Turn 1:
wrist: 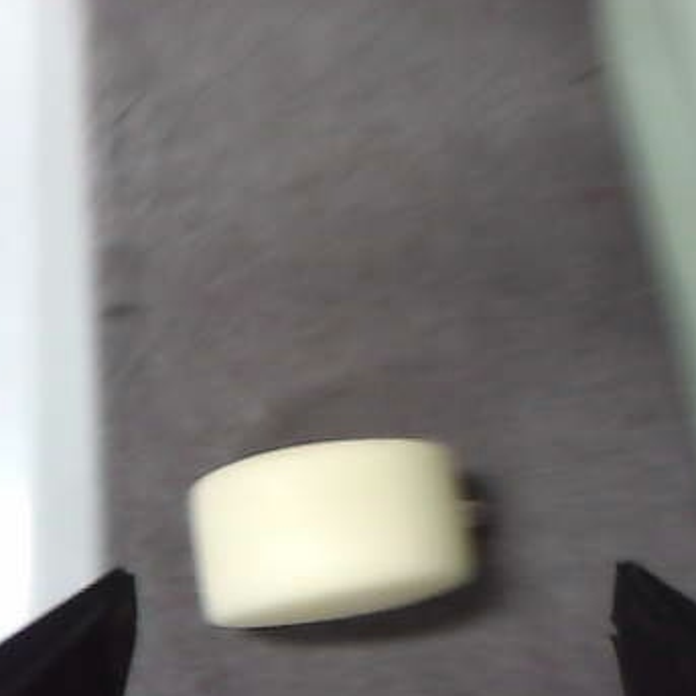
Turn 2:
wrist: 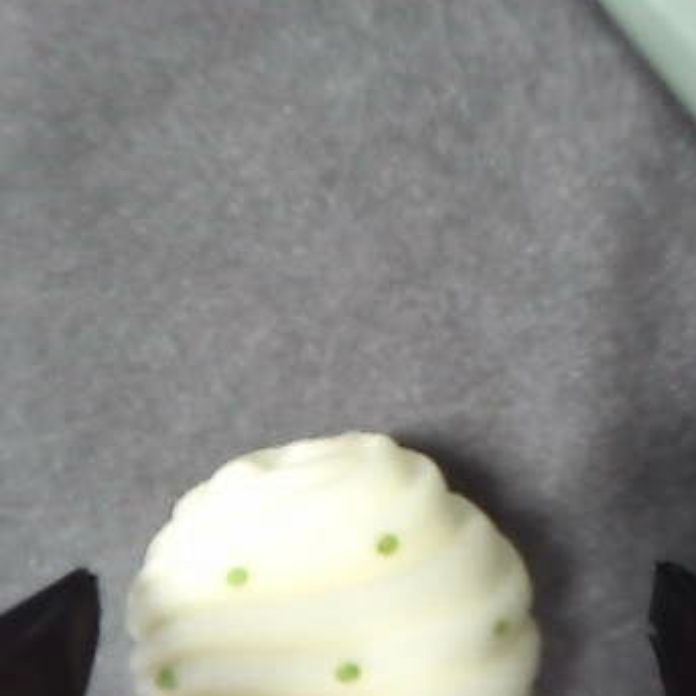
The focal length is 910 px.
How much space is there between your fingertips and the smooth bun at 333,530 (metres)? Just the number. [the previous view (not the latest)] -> 0.069
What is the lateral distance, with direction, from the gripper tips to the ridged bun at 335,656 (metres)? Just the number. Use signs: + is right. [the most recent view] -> -0.006
